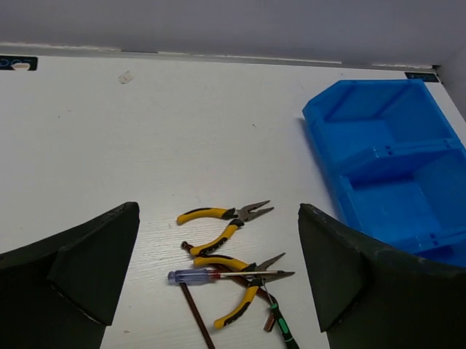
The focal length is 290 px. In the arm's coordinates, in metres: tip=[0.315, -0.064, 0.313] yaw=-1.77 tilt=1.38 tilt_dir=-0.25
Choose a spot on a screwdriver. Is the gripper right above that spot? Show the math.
Screwdriver: at (188, 275)
Where the gripper would land: (173, 282)
Offset right in the image ~ 0.019 m
Offset up in the image ~ 0.009 m
Image right, in the arm's axes = (cos(yaw), sin(yaw)) = (cos(-1.77), sin(-1.77)) = (-0.198, -0.980)
Image up, in the arm's axes = (-sin(yaw), cos(yaw)) = (0.980, -0.198)
Move = offset right * image right + offset up * image up = 0.019 * (-0.198, -0.980) + 0.009 * (0.980, -0.198) = (0.005, -0.020) m
Target = tip + move = (0.315, -0.064) + (0.005, -0.020) = (0.320, -0.084) m
Distance to move = sqrt(0.005**2 + (-0.020)**2) = 0.021 m
Lined up (within 0.02 m)? 0.021 >= 0.02, so no
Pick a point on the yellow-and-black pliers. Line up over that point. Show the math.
Yellow-and-black pliers: at (227, 261)
Where the gripper would land: (173, 282)
Offset right in the image ~ 0.075 m
Offset up in the image ~ 0.032 m
Image right, in the arm's axes = (cos(yaw), sin(yaw)) = (cos(-1.77), sin(-1.77)) = (-0.198, -0.980)
Image up, in the arm's axes = (-sin(yaw), cos(yaw)) = (0.980, -0.198)
Move = offset right * image right + offset up * image up = 0.075 * (-0.198, -0.980) + 0.032 * (0.980, -0.198) = (0.017, -0.080) m
Target = tip + move = (0.315, -0.064) + (0.017, -0.080) = (0.332, -0.144) m
Distance to move = sqrt(0.017**2 + (-0.080)**2) = 0.082 m
Lined up before moving (within 0.02 m)? 0.082 >= 0.02, so no
